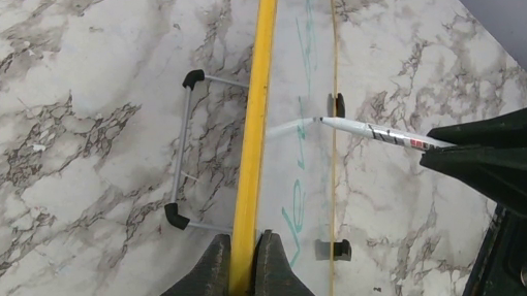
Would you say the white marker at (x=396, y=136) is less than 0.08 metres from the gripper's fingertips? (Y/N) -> N
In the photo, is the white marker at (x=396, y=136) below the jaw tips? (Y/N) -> N
